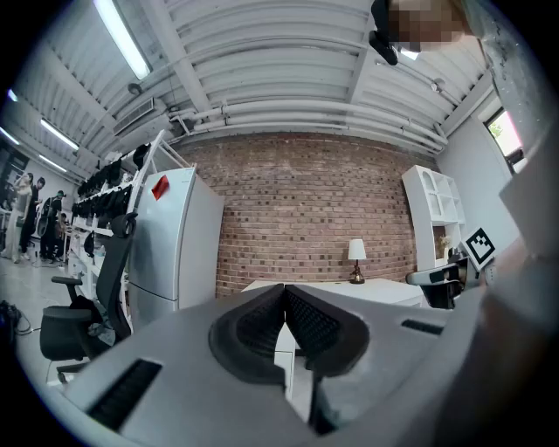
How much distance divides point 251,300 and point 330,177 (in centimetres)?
148.8

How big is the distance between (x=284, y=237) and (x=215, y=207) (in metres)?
0.677

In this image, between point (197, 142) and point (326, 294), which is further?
point (197, 142)

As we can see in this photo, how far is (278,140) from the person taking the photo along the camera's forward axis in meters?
1.498

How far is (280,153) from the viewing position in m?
1.445

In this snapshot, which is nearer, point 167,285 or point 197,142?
point 167,285

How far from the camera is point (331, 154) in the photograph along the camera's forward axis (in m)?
1.426

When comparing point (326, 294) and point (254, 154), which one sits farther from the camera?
point (254, 154)

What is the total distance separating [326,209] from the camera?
49.83 inches

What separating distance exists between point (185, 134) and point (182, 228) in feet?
5.342

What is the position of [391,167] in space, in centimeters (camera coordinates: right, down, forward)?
(147.1, -73.2, 137.4)

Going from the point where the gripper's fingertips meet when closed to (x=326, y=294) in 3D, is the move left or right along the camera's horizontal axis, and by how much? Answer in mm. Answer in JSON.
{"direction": "right", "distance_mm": 24}

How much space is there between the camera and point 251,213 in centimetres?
128.1

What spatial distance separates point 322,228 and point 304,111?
135.4cm

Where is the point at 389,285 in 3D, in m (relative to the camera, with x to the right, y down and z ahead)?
(0.814, 0.484, 0.771)

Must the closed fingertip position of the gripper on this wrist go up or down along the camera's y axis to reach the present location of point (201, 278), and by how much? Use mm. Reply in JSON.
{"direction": "down", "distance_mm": 375}

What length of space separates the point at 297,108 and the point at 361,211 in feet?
4.436

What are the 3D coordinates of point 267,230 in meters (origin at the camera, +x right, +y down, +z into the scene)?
(-0.128, 0.076, 1.237)

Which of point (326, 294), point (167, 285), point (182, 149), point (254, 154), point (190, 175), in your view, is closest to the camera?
point (326, 294)

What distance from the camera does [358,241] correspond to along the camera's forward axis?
3.350ft

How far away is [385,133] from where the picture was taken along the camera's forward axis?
1335 mm

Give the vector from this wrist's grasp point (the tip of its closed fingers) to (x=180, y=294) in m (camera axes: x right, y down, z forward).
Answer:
(-0.611, 0.383, 0.505)

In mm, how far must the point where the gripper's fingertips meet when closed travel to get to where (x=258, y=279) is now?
1145

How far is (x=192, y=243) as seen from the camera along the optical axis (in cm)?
77.7

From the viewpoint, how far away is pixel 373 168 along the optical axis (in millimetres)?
1366

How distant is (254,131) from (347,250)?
5.999ft

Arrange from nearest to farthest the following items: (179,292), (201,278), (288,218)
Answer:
(179,292), (201,278), (288,218)
